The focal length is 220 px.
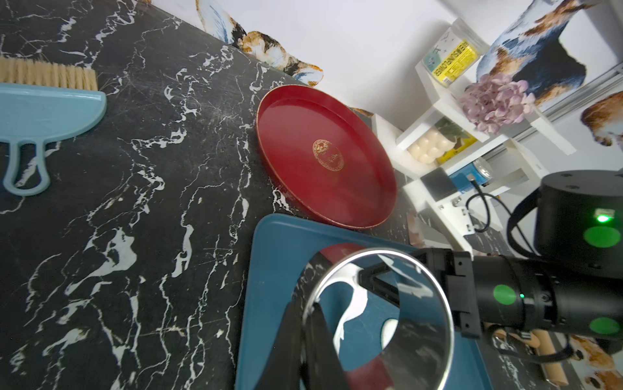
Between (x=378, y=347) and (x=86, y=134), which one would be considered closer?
(x=86, y=134)

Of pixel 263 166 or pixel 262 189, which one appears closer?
pixel 262 189

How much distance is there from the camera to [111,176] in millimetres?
231

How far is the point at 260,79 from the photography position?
1.457 ft

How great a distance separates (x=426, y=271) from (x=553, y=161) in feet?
2.798

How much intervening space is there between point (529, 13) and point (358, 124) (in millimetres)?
411

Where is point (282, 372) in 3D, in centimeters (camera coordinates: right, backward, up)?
(-0.6, -5.5, -4.3)

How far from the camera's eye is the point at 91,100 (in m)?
0.251

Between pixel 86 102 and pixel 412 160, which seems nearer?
pixel 86 102

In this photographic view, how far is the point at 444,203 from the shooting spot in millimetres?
243

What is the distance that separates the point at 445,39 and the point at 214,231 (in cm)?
53.9

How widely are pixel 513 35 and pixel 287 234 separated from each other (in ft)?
2.165

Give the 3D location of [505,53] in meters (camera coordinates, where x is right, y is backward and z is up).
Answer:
(0.482, -0.521, 0.307)

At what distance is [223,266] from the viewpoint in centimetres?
24.1

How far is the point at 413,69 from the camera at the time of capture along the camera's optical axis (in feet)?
1.751

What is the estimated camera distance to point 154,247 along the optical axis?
0.219 m

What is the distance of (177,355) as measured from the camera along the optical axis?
0.189 meters
